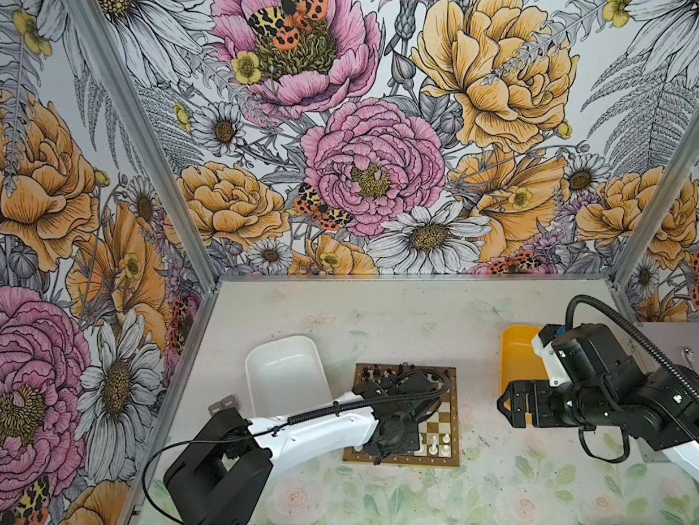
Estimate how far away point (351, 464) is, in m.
0.889
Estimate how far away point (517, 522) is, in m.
0.821
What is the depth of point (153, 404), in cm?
100.4
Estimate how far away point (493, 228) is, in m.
1.167
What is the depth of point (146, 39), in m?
0.822
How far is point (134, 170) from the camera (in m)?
0.934
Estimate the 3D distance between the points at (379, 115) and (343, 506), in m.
0.816
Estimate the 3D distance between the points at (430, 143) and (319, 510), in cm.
81.9
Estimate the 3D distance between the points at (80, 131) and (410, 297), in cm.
80.1
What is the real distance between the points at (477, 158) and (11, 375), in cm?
96.5
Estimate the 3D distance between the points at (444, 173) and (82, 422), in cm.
90.7
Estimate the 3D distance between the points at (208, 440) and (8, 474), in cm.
39.7
